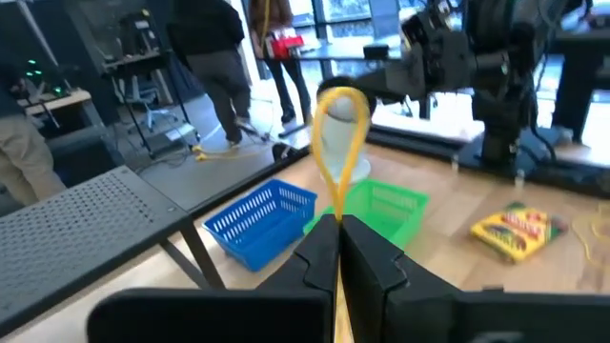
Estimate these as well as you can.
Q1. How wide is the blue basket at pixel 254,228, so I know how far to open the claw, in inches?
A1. 6.0

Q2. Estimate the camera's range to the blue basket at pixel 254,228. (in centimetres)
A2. 52.5

